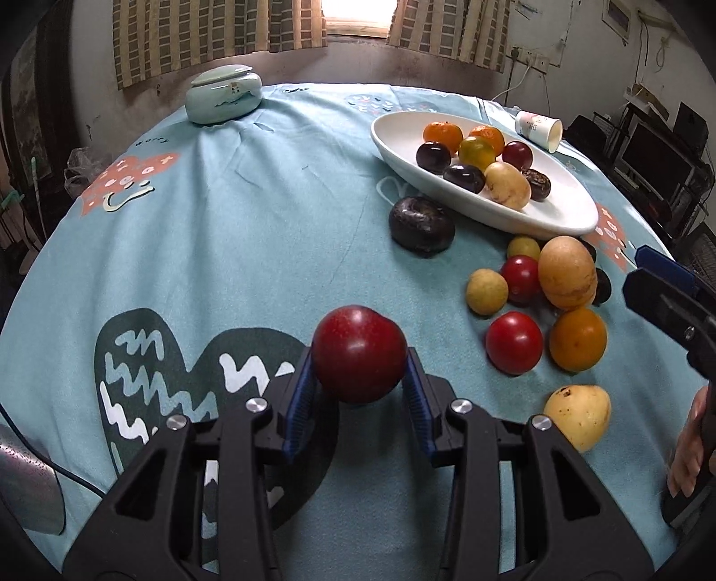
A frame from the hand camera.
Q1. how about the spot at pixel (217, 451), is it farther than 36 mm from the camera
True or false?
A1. true

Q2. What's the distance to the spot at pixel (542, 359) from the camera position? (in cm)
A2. Approximately 13.0 cm.

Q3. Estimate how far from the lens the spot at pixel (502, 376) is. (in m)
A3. Close to 0.125 m.

